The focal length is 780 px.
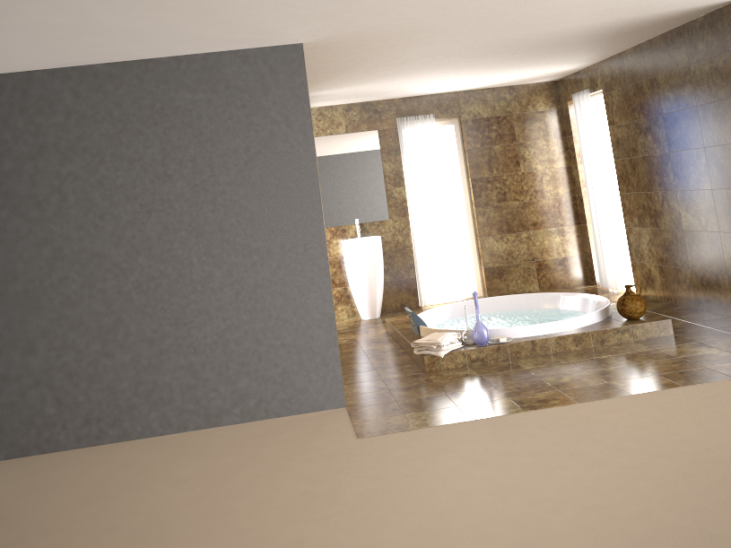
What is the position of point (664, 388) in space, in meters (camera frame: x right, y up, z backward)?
(1.81, -0.67, -5.01)

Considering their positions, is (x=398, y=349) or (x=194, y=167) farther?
(x=398, y=349)

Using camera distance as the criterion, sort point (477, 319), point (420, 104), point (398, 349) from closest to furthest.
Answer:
point (477, 319) → point (398, 349) → point (420, 104)

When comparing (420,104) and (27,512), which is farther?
(420,104)

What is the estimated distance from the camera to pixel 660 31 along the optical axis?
6703 mm

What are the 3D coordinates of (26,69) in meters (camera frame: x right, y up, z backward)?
(-2.29, 1.35, -5.01)

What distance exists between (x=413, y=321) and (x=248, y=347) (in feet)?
6.69

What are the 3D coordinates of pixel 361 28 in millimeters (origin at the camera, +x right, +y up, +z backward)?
(-27, 1634, -5018)

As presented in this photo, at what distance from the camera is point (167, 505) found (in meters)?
4.13

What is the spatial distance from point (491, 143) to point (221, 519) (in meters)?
6.50

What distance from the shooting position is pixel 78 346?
5264 mm

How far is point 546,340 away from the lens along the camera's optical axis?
6.29 metres

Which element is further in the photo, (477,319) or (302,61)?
(477,319)

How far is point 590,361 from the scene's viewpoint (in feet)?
19.3

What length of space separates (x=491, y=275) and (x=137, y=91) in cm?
545

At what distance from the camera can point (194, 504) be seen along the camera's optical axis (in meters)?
4.09

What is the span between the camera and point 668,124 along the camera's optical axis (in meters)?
7.06

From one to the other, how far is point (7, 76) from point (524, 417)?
13.0 ft

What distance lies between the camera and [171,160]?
523cm

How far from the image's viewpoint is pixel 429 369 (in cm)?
619

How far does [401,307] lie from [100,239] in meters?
4.76

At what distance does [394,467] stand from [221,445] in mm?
1265

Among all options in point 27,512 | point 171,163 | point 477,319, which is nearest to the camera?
point 27,512
